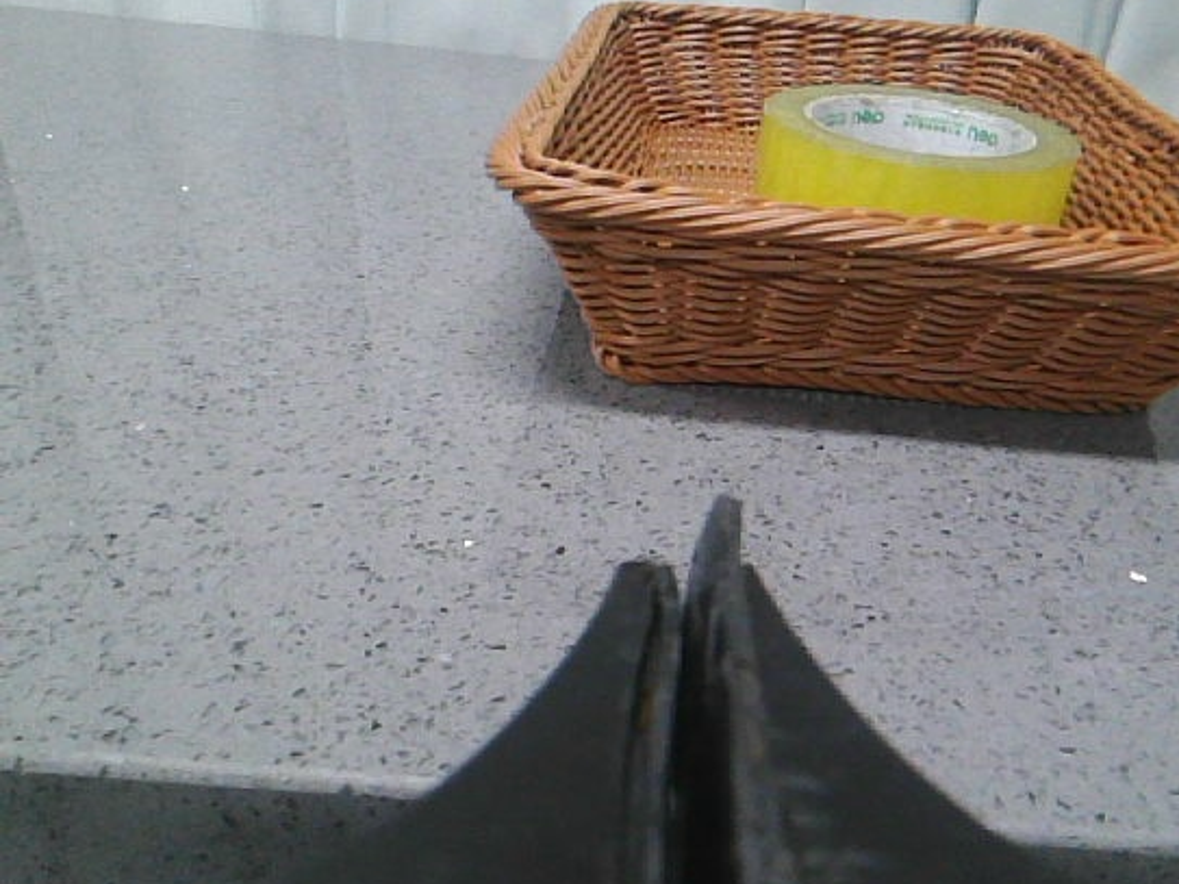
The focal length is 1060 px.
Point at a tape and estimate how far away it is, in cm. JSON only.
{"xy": [1010, 161], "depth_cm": 34.4}
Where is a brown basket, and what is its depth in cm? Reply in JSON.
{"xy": [702, 281], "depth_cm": 28.6}
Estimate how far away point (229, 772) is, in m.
0.186
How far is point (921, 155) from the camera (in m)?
0.338
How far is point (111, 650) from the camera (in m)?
0.208
